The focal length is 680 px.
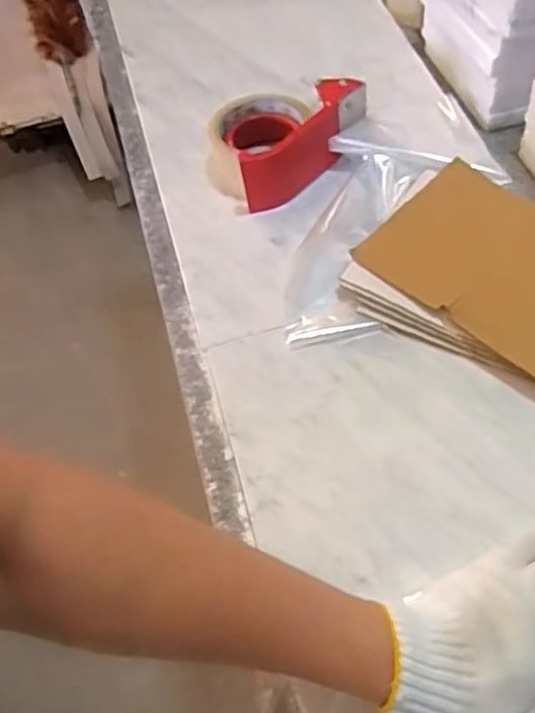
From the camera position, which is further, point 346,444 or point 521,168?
point 521,168

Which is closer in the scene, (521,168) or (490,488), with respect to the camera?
(490,488)

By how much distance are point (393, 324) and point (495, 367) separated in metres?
0.087

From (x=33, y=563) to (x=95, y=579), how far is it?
0.084 ft

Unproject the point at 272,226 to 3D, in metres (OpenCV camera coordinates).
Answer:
(0.009, -0.113, 0.615)

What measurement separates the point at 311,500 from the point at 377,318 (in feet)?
0.525

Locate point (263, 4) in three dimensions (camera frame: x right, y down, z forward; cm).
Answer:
(0.3, -41.8, 84.8)

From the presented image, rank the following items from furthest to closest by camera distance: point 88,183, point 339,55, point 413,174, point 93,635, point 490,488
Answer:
point 88,183 > point 339,55 > point 413,174 > point 490,488 > point 93,635

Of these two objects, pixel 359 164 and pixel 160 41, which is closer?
pixel 359 164

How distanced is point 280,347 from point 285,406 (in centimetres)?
5.5

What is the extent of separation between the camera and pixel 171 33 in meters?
0.816

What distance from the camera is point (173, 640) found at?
31.6 cm

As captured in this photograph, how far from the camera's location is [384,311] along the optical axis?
1.745 feet

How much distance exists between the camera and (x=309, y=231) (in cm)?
58.2

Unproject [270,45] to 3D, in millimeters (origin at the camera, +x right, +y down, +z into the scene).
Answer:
(10, -345, 788)

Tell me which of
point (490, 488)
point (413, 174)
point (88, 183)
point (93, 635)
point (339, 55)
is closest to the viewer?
point (93, 635)

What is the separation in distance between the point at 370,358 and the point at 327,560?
16.6 centimetres

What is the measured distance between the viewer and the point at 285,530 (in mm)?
453

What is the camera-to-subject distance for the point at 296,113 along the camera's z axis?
0.657 meters

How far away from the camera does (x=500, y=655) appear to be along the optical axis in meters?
0.340

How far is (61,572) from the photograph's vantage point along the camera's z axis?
0.297m

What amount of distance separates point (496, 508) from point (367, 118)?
40.1 centimetres

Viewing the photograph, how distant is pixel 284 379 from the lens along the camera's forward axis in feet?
1.701
